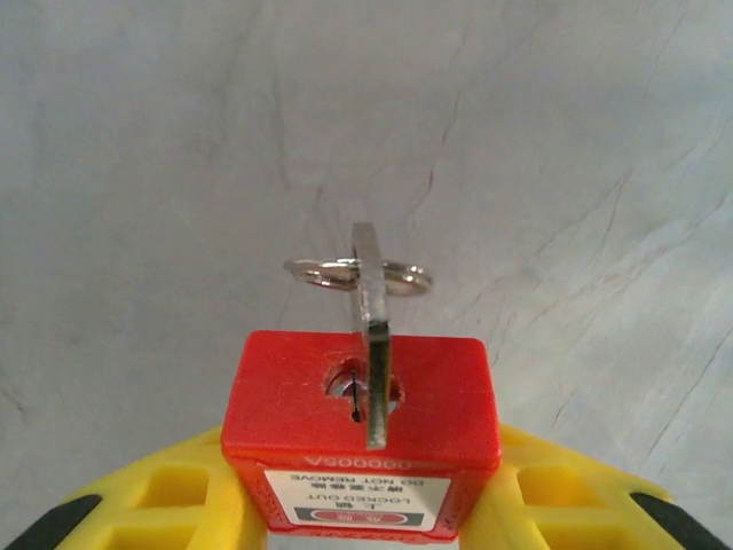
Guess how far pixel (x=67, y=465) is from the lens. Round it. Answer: 23 cm
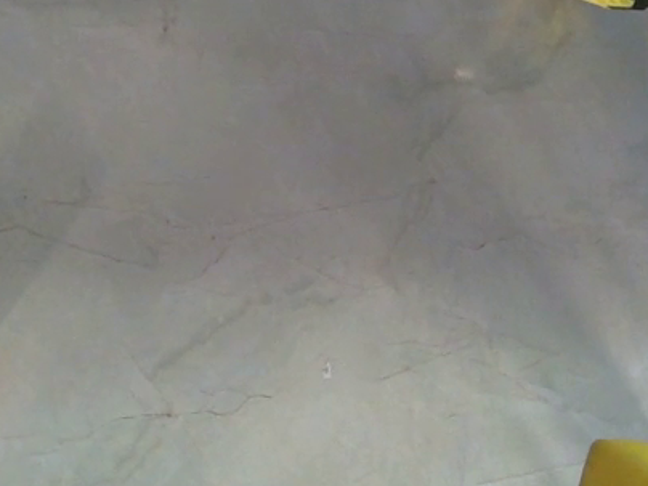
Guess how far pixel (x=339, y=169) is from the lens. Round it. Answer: 38 cm
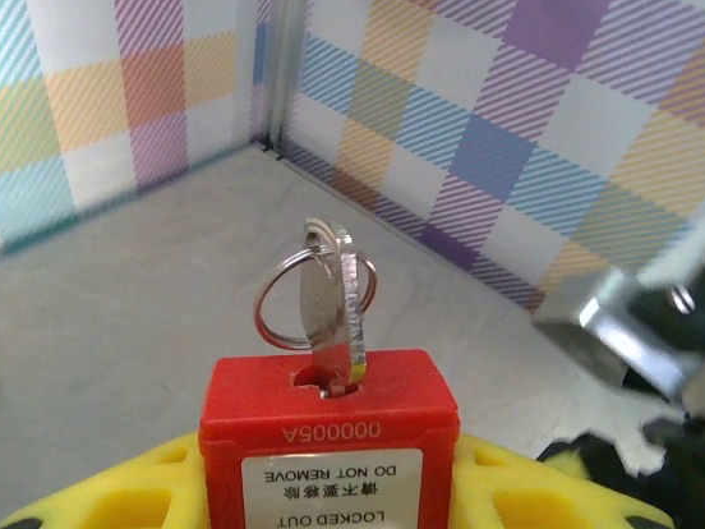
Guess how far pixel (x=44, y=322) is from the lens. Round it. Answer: 47 cm
